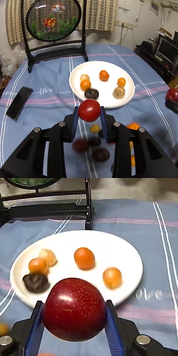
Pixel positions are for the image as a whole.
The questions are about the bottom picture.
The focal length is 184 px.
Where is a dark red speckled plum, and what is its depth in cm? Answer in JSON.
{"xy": [75, 308], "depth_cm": 9.9}
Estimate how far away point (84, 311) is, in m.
0.10
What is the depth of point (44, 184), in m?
0.55
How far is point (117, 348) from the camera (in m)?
0.08
